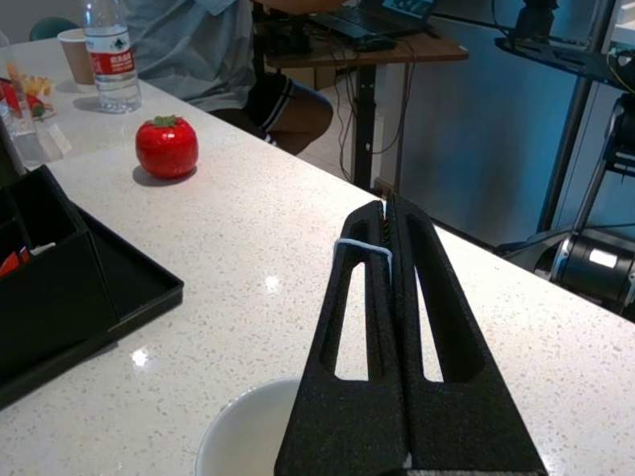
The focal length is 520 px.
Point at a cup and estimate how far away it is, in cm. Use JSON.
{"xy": [73, 41], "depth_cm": 86.9}
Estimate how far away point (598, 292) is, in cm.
112.6
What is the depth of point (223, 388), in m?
0.393
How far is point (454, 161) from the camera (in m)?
1.824
